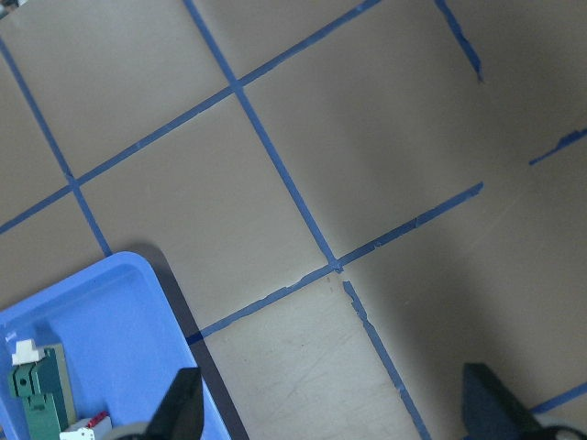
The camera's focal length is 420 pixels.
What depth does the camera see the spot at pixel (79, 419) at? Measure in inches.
20.5 in

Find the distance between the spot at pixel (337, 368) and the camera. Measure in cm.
48.7 cm

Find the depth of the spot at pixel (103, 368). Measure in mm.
519 mm

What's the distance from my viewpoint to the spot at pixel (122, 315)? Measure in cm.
51.5 cm

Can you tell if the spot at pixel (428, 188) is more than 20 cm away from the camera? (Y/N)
Y

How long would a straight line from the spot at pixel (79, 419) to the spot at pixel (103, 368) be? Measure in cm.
7.2 cm

